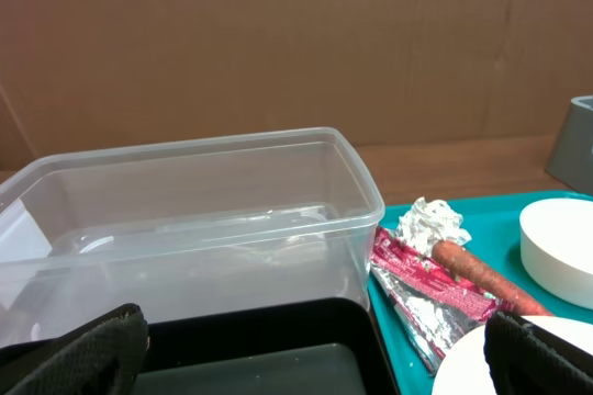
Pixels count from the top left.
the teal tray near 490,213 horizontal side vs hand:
right
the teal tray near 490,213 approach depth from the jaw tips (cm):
30.5
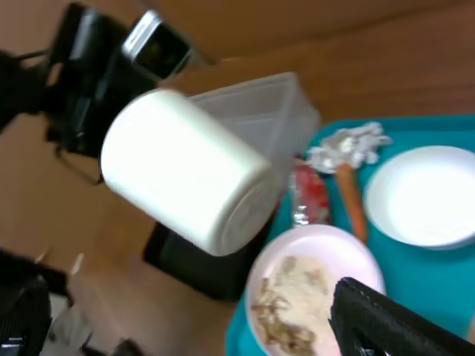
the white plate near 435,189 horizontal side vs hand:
right
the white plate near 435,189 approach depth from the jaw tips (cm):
25.9
